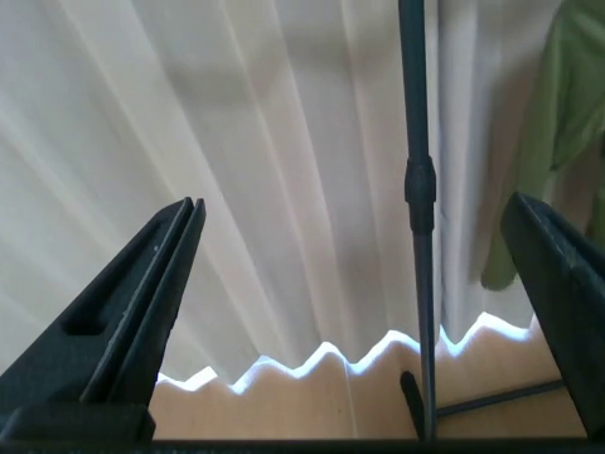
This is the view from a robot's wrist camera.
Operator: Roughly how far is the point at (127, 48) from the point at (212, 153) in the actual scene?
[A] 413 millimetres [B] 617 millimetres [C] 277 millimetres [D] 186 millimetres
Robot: D
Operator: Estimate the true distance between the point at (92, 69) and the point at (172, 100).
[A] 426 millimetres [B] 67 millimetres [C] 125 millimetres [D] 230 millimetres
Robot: C
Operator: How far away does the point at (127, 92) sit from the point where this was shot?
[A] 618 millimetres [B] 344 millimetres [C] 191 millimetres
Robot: A
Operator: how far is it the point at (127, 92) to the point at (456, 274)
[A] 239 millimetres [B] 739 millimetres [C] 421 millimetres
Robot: B
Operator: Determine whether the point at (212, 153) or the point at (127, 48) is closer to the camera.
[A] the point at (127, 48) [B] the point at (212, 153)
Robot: A
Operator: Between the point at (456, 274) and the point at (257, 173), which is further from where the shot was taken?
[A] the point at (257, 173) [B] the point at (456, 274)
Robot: B
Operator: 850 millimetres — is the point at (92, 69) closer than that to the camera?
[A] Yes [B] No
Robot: A
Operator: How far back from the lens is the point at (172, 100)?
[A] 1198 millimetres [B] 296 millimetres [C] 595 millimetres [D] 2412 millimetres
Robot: C
